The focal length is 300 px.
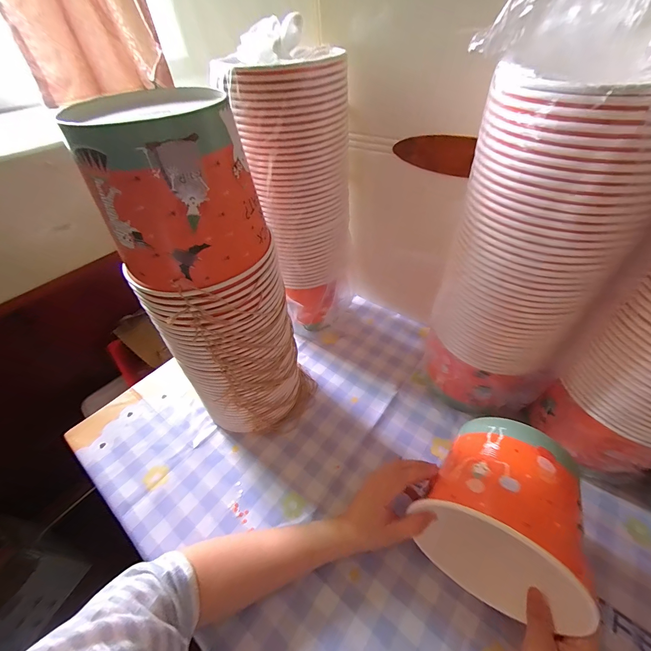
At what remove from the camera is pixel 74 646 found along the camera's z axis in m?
0.222

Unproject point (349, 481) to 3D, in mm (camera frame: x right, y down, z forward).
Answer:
(34, 223, 435)

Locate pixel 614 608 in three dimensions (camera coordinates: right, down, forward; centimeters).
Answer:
(31.6, 31.0, 33.3)

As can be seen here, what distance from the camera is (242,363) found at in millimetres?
376

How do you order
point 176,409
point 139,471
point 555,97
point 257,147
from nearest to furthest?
point 555,97, point 257,147, point 139,471, point 176,409

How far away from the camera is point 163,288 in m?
0.286

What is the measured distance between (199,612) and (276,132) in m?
0.531

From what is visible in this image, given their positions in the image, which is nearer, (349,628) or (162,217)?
(162,217)

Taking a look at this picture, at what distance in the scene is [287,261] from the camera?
47.6 centimetres

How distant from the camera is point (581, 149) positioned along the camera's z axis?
223 mm

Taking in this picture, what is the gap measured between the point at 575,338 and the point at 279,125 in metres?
0.430

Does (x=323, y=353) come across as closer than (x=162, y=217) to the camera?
No

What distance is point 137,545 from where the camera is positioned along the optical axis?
1.269 ft

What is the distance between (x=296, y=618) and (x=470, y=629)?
187mm

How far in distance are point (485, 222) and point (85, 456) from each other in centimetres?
63.0

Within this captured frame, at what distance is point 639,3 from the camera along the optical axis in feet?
0.687

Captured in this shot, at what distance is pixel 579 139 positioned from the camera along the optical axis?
22.0 centimetres

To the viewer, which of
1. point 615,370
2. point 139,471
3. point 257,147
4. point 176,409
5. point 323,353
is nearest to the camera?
point 615,370

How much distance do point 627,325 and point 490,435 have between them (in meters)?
0.169

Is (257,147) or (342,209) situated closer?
(257,147)

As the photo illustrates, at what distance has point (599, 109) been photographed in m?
0.203

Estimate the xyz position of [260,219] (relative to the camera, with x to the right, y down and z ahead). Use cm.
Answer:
(-6.7, -11.0, 31.7)

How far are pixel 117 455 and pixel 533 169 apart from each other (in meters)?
0.628
